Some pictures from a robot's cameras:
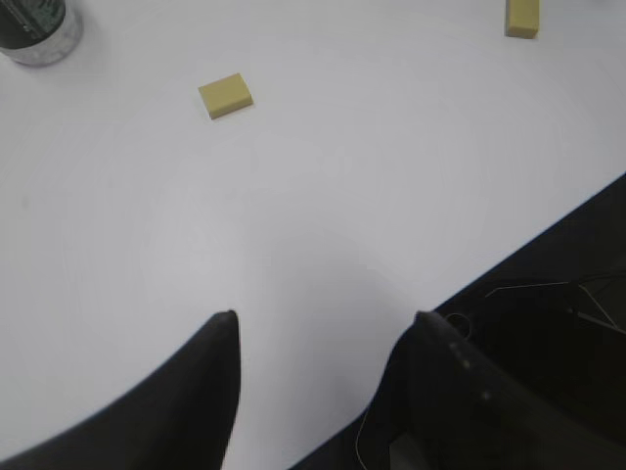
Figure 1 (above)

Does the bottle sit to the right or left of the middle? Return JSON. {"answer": "left"}
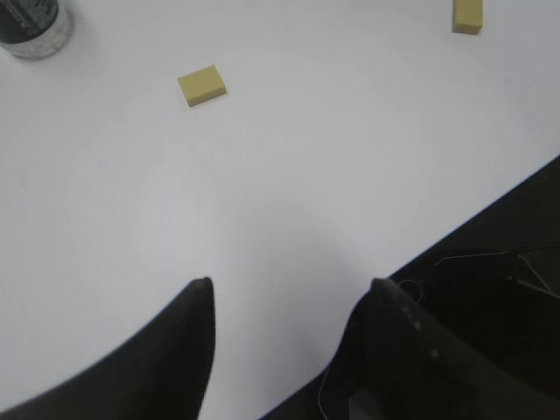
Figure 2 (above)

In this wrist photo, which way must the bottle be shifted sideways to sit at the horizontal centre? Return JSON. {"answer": "right"}
